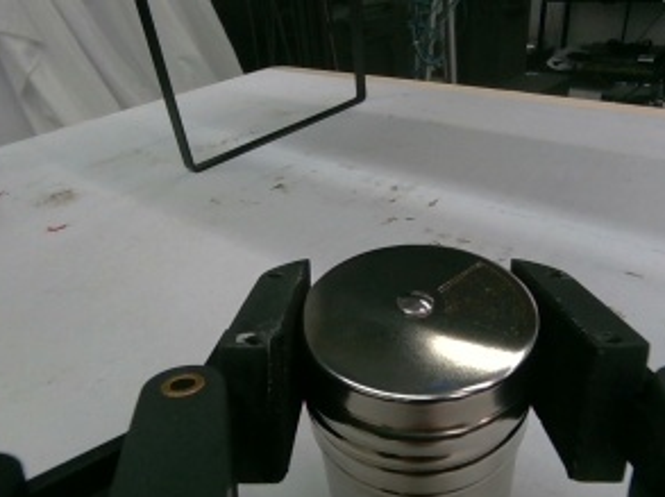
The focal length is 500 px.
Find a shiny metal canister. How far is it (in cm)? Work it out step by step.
Location: (423, 318)
Endpoints: (307, 394), (523, 394)
Size in the image = 523 - 307 = 216 px
Real size ≈ 3.3 cm
Depth = focal length * real size / size in the image = 500 * 3.3 / 216 = 7.6 cm
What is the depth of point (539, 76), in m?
1.778
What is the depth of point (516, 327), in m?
0.077
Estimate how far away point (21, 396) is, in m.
0.183
